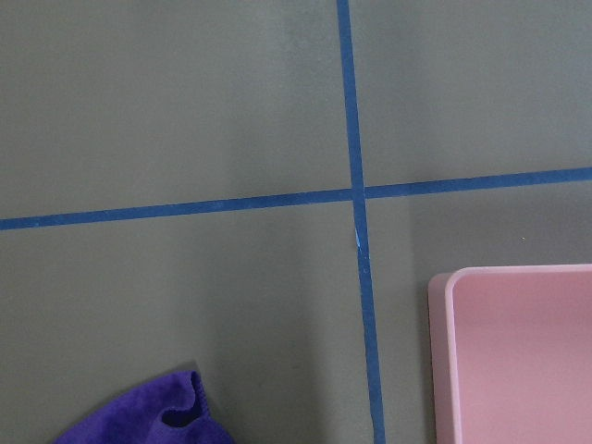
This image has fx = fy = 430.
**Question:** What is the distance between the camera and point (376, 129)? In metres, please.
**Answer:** 0.360 metres.

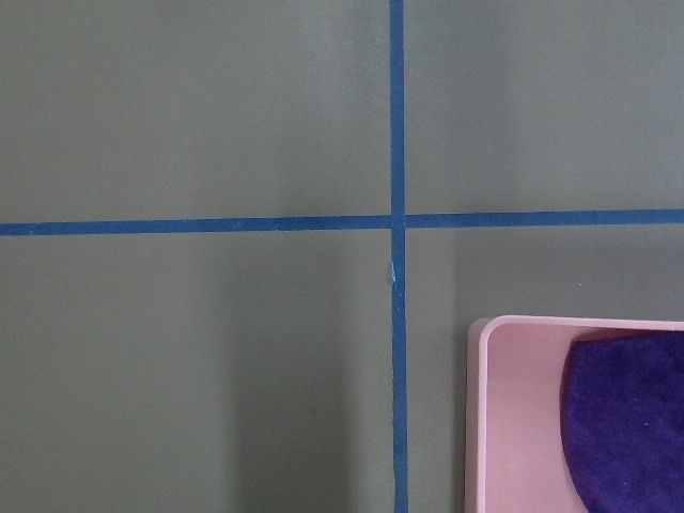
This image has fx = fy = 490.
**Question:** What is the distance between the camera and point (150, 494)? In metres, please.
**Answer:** 0.375 metres.

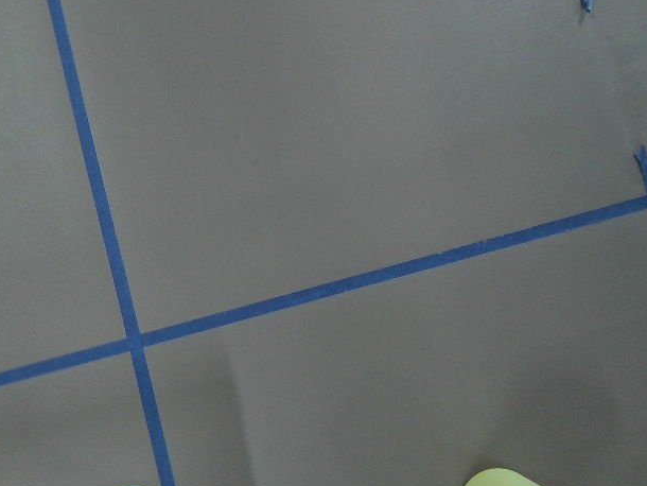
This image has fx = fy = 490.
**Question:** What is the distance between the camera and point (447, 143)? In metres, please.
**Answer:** 0.374 metres.

